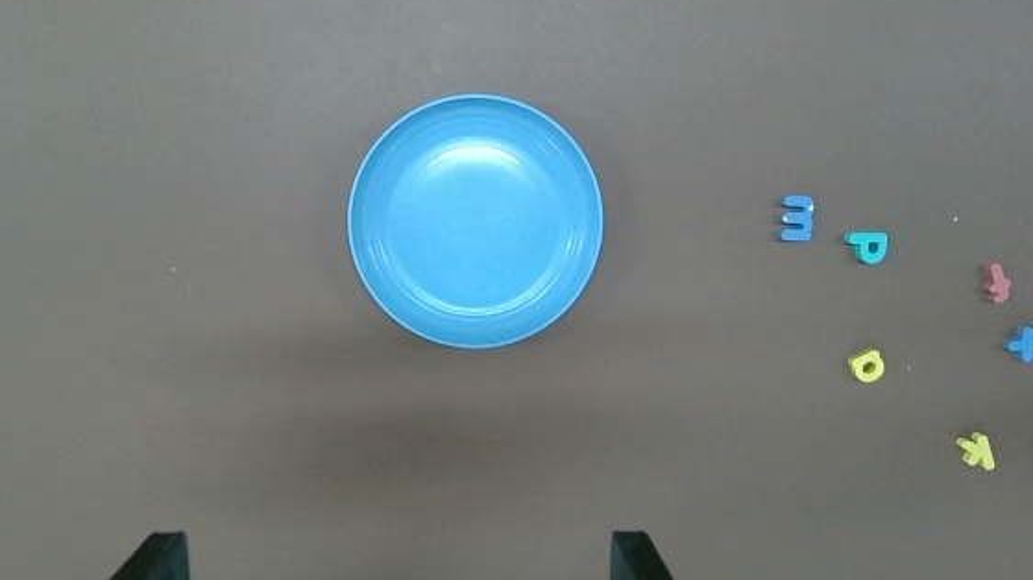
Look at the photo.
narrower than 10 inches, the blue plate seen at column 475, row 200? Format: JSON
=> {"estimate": true}
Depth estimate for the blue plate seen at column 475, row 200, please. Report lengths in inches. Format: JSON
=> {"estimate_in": 22.5}
